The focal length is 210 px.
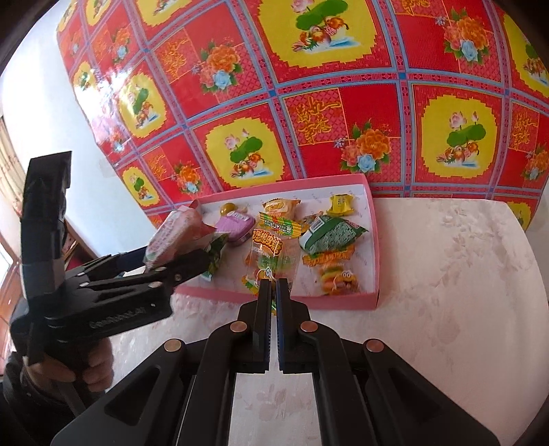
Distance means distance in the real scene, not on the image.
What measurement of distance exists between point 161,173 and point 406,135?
399 mm

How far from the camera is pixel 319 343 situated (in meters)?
0.067

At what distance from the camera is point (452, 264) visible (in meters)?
0.148

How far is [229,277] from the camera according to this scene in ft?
0.765

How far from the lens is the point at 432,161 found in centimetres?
19.3

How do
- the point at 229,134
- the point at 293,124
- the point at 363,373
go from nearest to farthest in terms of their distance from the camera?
the point at 363,373
the point at 293,124
the point at 229,134

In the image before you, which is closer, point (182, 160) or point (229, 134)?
point (229, 134)

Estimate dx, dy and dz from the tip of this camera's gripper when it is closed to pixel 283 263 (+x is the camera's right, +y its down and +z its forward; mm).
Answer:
(4, -17, -5)

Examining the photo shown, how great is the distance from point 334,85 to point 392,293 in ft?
0.700

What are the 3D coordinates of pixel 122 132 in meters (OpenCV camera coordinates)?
(-0.296, -0.188, 0.295)

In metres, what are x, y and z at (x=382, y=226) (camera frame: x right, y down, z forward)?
(0.121, -0.004, 0.218)

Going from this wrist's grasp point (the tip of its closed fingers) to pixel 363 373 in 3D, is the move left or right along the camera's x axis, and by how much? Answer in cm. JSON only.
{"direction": "right", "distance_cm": 3.0}

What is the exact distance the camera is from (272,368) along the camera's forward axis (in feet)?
0.476

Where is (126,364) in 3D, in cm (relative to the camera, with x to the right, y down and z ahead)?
(-18.7, 16.8, 17.3)

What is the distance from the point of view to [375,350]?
60 millimetres

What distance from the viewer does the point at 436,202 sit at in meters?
0.208

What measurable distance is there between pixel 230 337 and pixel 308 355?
0.097 ft

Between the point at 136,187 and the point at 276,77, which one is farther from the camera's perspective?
the point at 136,187

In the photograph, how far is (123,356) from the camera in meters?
0.182

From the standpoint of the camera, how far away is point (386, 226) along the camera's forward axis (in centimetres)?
21.5

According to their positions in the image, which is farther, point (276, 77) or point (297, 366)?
point (276, 77)

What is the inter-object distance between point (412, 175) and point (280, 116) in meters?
0.180

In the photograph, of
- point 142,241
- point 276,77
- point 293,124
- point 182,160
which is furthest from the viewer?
point 142,241

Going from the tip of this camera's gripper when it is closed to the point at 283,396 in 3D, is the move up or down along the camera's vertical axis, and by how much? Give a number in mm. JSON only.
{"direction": "down", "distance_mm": 91}

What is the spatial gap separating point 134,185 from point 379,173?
48.9 centimetres

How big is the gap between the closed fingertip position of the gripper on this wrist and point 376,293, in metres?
0.072

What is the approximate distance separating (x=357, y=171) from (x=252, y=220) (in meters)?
0.150
